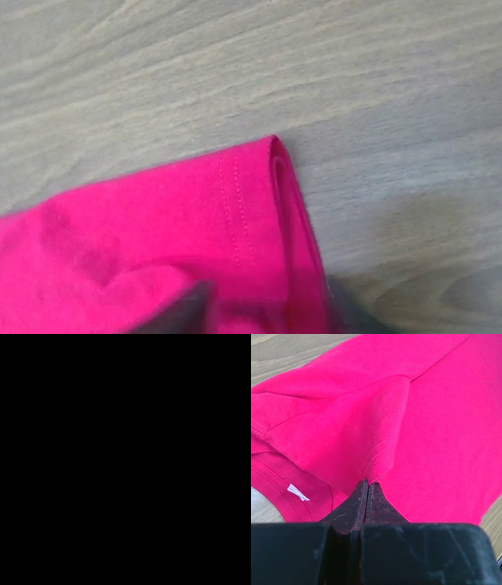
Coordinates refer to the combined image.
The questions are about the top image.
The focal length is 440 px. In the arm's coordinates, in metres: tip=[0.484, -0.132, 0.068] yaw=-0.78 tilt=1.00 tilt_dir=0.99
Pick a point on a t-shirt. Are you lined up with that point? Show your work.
T-shirt: at (148, 238)
Spot straight below the gripper: (288, 283)
Error right in the picture ≈ -0.062 m
Error up in the picture ≈ 0.020 m
Picture right, in the arm's axes = (cos(yaw), sin(yaw)) = (cos(-0.78), sin(-0.78)) = (0.711, -0.703)
Picture up, in the arm's axes = (-sin(yaw), cos(yaw)) = (0.703, 0.711)
Move = error right × picture right + error up × picture up = -0.062 × (0.711, -0.703) + 0.020 × (0.703, 0.711) = (-0.030, 0.058) m
Target = tip + move = (0.484, -0.132) + (-0.030, 0.058) = (0.454, -0.074) m
Length of the move = √((-0.030)² + 0.058²) = 0.065 m
Lined up (within 0.02 m)? 0.065 ≥ 0.02, so no
